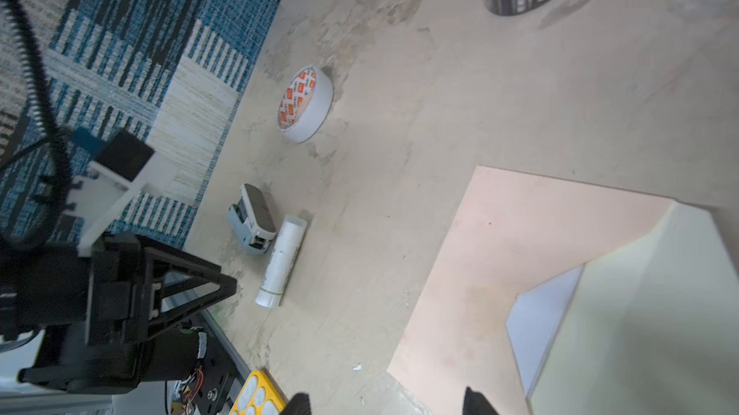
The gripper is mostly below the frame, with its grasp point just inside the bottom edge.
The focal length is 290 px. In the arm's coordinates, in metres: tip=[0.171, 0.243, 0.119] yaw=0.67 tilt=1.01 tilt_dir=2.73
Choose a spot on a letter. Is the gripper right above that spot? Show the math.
Letter: pixel (541, 324)
Spot straight below the gripper: (490, 393)
Gap right in the image ≈ 0.035 m
Gap up in the image ≈ 0.035 m
Image right, in the arm's axes = (cos(yaw), sin(yaw)) = (cos(0.67), sin(0.67)) = (0.784, 0.621)
Image up, in the arm's axes = (-sin(yaw), cos(yaw)) = (-0.621, 0.784)
Move = gap right * image right + gap up * image up = 0.035 * (0.784, 0.621) + 0.035 * (-0.621, 0.784) = (0.006, 0.049) m
New position = tip + move = (0.171, 0.243) + (0.006, 0.049) = (0.177, 0.292) m
Distance to move = sqrt(0.006^2 + 0.049^2) = 0.049 m
Lined up (within 0.02 m)? 0.049 >= 0.02, so no
